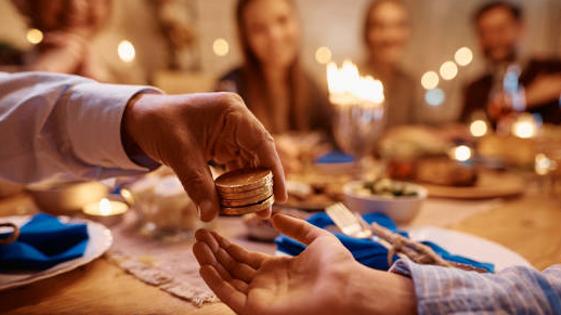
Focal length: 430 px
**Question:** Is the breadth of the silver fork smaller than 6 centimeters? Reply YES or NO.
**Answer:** YES

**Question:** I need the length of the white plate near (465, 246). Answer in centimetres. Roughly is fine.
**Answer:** 29 centimeters

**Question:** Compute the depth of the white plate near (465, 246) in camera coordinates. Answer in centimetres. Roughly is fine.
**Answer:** 50 centimeters

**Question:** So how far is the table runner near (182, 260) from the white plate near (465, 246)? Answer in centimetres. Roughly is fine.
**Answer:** 33 centimeters

